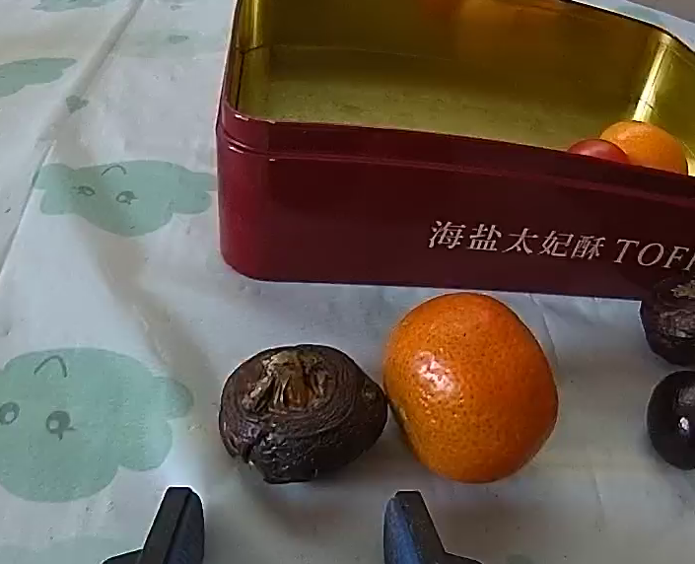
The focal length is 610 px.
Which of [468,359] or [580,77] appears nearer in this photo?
[468,359]

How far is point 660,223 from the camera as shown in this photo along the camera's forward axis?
171 millimetres

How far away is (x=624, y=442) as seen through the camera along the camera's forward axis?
15.1 cm

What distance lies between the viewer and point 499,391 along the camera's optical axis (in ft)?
0.381

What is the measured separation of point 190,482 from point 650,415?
122 millimetres

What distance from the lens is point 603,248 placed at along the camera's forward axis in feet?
0.583

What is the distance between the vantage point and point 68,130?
228 mm

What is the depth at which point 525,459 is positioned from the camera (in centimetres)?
12.4

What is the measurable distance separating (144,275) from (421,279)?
0.271ft

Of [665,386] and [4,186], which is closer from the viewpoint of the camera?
[665,386]

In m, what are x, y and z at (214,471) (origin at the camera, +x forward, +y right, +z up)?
(0.130, -0.030, -0.043)

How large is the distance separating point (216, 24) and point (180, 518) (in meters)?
0.304

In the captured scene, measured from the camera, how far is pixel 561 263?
181 millimetres

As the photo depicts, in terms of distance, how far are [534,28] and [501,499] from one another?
26.3cm

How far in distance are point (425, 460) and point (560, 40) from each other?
27.2 centimetres

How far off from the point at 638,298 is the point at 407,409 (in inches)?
4.52

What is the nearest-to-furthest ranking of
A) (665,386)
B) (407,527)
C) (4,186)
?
(407,527), (665,386), (4,186)

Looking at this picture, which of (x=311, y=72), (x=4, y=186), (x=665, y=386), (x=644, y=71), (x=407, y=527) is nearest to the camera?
(x=407, y=527)

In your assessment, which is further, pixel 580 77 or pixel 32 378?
pixel 580 77

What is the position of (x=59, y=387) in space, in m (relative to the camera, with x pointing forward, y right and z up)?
(0.141, -0.074, -0.026)

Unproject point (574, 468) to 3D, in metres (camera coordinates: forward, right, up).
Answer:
(0.144, 0.059, -0.046)

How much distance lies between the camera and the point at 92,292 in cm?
16.5

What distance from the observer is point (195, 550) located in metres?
0.106
